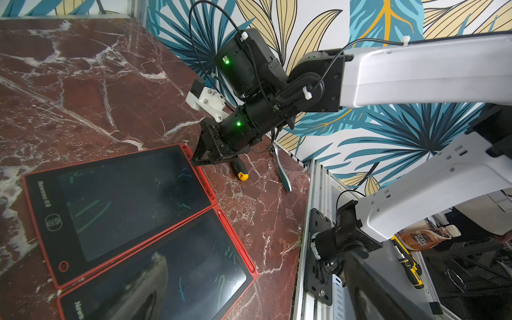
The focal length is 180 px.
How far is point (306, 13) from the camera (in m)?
0.45
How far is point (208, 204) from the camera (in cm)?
34.4
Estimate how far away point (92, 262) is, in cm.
22.0
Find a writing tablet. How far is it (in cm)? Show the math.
Pixel: (102, 206)
Edges: (101, 159), (137, 247)
Size in pixels = √((137 − 101)² + (247 − 159)²) = 95 px
Real size ≈ 14.1 cm
Depth = focal length × real size / size in pixels = 180 × 14.1 / 95 = 26.7 cm
